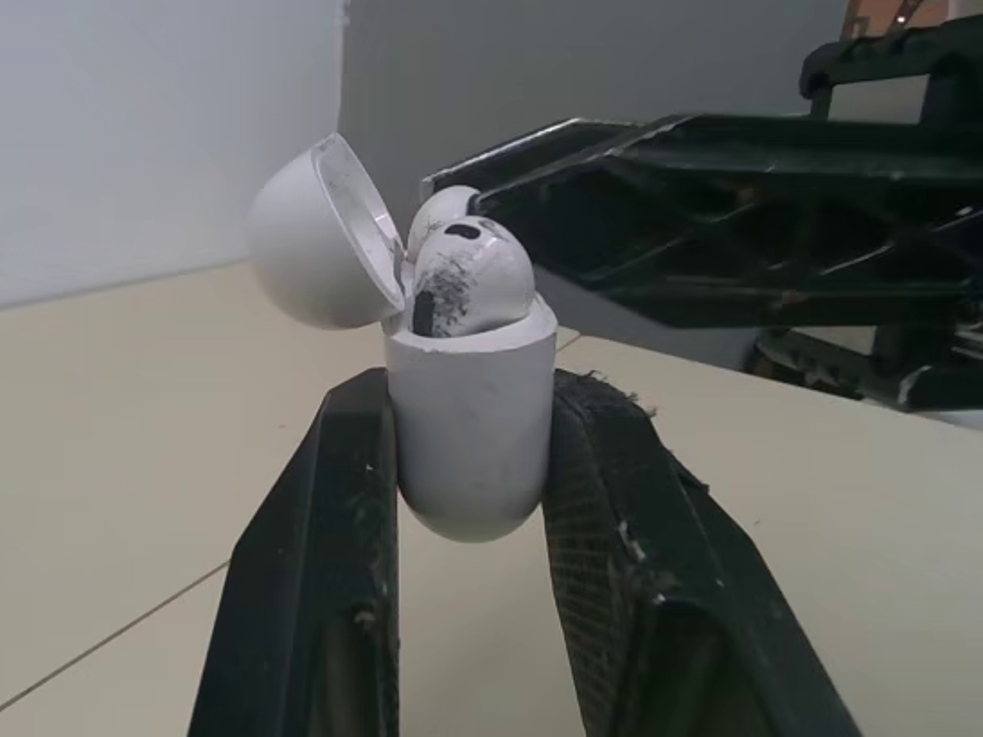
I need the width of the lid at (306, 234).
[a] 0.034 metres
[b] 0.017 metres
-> b
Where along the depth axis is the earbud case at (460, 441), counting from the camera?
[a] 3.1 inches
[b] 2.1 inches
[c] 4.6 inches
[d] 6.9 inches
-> a
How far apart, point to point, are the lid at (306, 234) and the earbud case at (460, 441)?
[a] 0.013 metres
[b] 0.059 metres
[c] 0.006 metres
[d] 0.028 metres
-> d
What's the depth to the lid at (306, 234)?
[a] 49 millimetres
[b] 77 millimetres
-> b
